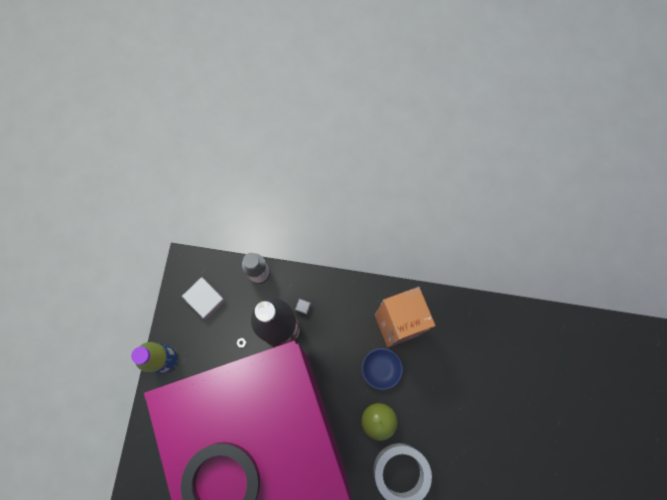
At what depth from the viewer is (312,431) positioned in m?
0.79

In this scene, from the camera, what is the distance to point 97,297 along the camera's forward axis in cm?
180.7

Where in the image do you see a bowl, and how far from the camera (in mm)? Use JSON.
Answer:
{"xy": [381, 368], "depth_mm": 1109}

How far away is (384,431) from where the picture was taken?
3.368 ft

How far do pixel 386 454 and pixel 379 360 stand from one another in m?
0.18

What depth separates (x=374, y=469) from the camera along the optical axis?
1.04 meters

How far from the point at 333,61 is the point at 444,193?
643 mm

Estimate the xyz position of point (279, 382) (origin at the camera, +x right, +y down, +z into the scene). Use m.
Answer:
(-0.080, 0.195, 0.804)

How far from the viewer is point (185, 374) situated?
1108mm

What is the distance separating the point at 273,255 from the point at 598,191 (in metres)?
1.12

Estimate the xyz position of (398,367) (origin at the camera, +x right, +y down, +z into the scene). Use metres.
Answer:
(0.129, 0.235, 1.099)

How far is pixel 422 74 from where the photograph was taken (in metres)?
2.01

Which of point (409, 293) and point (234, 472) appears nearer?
point (234, 472)

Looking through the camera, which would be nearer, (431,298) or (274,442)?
(274,442)

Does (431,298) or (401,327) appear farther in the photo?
(431,298)

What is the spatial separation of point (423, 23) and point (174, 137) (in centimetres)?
101.5

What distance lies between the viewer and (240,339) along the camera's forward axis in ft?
3.67

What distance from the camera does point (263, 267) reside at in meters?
1.07

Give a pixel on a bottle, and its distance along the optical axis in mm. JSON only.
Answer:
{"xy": [156, 358], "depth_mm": 986}
